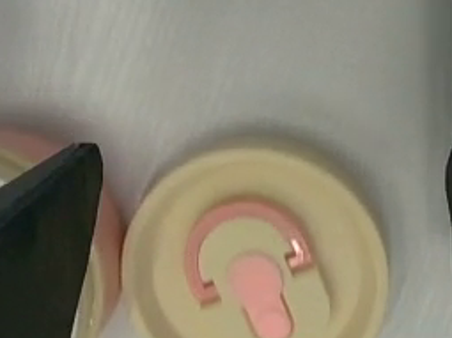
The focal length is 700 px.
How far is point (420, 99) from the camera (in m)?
0.297
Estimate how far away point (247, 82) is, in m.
0.303
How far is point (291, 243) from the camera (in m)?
0.292
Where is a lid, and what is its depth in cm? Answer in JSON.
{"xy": [256, 259], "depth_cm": 29.3}
